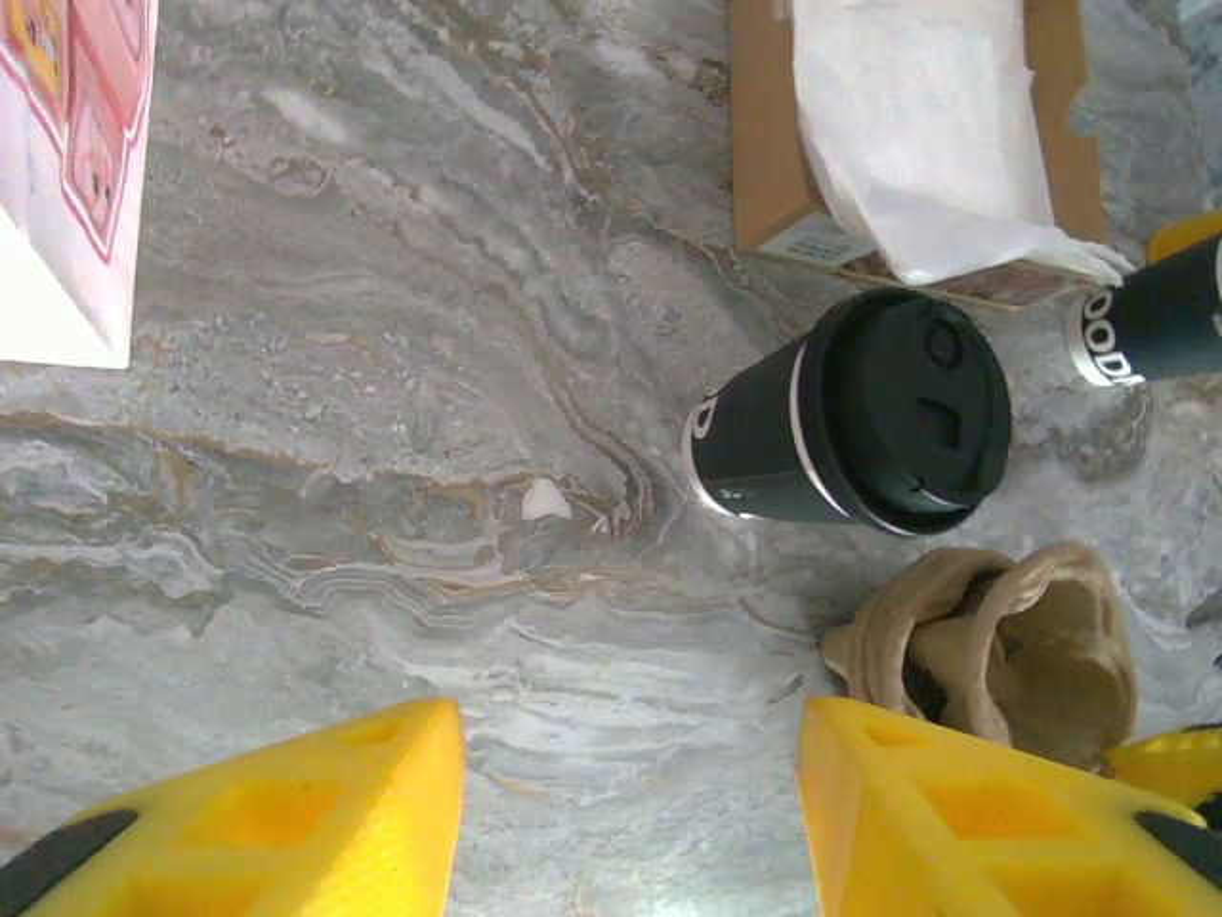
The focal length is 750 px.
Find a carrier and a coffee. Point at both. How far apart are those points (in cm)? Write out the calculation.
Carrier: at (1012, 640), depth ≈ 34.1 cm
Coffee: at (860, 411), depth ≈ 23.8 cm
Offset in the image plane ≈ 14.3 cm
Depth offset = 34.1 - 23.8 = 10.3 cm
Distance = sqrt(offset in the image plane^2 + depth offset^2) = sqrt(14.3^2 + 10.3^2) = 17.6 cm
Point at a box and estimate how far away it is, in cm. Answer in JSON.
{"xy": [898, 115], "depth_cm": 39.8}
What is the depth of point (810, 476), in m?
0.253
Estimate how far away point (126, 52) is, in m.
0.237
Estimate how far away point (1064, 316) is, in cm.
48.6
